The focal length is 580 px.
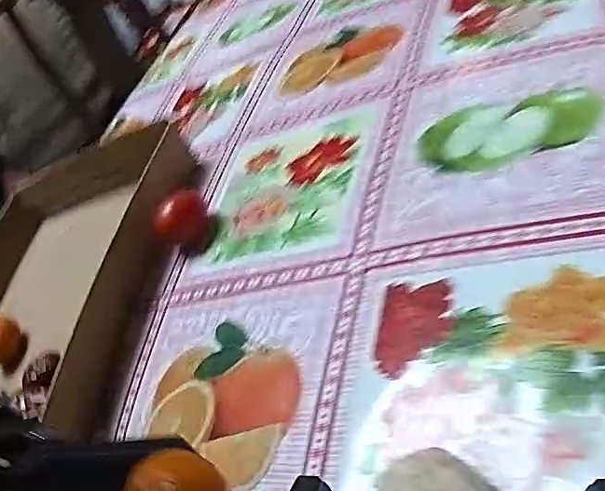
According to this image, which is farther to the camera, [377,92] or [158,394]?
[377,92]

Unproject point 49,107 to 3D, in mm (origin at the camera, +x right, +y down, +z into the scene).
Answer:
(-630, -348, 1286)

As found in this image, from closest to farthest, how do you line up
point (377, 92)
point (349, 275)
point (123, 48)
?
point (349, 275)
point (377, 92)
point (123, 48)

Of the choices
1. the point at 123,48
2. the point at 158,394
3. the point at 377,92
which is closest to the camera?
the point at 158,394

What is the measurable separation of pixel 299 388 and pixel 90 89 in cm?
133.2

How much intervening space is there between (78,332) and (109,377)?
0.033 meters

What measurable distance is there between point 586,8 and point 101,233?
344 mm

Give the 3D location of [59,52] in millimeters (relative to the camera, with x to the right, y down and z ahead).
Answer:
(-604, -471, 1246)

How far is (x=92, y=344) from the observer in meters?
0.289

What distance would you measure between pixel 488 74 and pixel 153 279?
8.52 inches

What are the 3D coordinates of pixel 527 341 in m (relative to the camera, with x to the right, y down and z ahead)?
(0.072, 0.030, 0.173)

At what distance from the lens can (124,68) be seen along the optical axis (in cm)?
140.9

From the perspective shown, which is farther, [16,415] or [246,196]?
[246,196]

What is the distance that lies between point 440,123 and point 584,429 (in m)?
0.171

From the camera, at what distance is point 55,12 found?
3.982 feet

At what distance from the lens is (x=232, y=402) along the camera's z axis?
0.233 meters

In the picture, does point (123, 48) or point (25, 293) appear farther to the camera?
point (123, 48)

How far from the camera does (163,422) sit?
0.823 ft

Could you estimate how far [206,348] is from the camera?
0.263 meters

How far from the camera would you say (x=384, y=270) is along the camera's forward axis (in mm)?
229

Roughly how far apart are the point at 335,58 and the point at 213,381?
0.776ft

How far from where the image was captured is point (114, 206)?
0.414 m

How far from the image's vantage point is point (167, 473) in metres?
0.146
